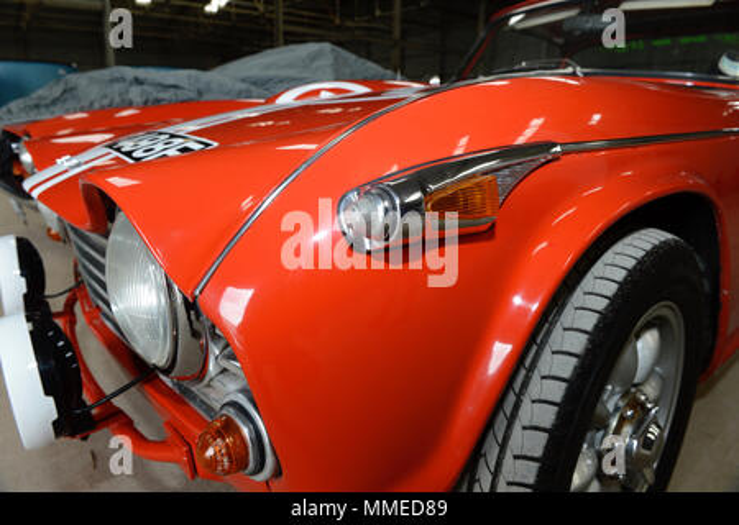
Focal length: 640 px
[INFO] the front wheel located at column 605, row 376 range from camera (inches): 45.5
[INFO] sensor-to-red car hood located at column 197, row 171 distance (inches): 44.7
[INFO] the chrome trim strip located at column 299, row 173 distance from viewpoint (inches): 41.5
